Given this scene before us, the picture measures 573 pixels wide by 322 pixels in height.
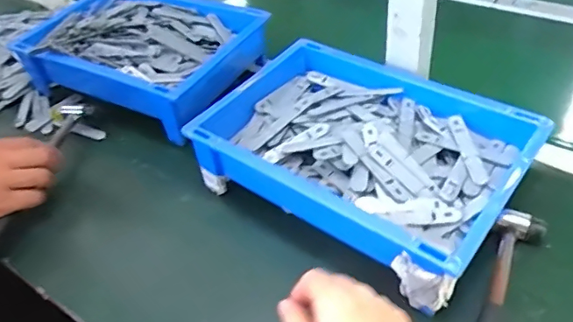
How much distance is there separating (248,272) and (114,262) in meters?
0.144

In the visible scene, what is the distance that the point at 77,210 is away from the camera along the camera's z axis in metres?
0.599

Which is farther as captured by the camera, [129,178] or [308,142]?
[129,178]

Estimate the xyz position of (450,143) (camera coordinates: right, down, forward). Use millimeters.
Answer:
(167, -18, 530)

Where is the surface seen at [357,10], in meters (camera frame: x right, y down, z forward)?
(0.237, -0.505, 1.737)

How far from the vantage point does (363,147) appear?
1.668 ft

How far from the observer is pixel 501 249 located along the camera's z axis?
1.601 feet

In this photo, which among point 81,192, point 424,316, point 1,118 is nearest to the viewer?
point 424,316

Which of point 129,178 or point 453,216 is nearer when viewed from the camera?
point 453,216

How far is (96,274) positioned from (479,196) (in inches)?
15.46

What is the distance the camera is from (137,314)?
0.550m

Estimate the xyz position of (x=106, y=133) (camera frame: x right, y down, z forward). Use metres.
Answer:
(-0.236, -0.036, 0.672)

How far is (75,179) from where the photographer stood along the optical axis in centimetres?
62.9

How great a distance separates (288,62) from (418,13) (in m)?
0.165

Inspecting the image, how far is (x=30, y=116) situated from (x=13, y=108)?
0.057 meters

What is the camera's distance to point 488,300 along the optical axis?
452 mm

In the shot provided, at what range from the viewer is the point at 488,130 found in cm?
56.0

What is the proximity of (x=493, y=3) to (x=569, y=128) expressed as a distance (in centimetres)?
34.7

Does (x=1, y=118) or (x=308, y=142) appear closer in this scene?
(x=308, y=142)

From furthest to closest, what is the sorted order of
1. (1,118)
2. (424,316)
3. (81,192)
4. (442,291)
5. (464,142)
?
1. (1,118)
2. (81,192)
3. (464,142)
4. (424,316)
5. (442,291)

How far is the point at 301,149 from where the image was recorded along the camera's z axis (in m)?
0.531

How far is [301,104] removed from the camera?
22.69 inches

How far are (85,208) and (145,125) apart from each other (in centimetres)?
13.2
